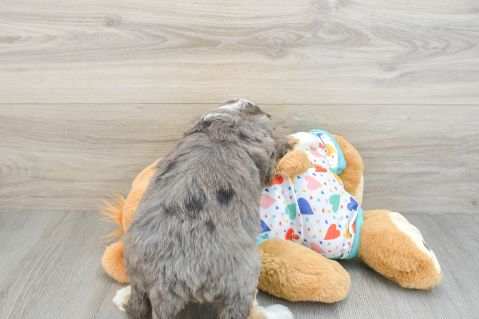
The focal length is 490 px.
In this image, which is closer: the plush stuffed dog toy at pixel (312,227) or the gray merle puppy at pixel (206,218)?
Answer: the gray merle puppy
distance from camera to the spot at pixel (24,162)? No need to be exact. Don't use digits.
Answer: seven hundred seventy-nine millimetres
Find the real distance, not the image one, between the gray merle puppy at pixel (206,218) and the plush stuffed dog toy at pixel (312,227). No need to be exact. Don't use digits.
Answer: one hundred seventy millimetres
